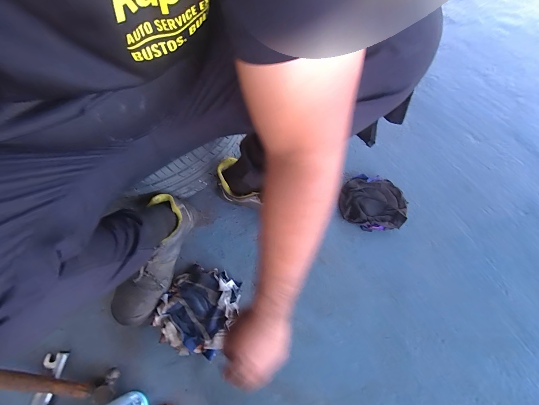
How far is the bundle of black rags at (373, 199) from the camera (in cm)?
61.8
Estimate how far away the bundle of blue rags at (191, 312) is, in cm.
53.1
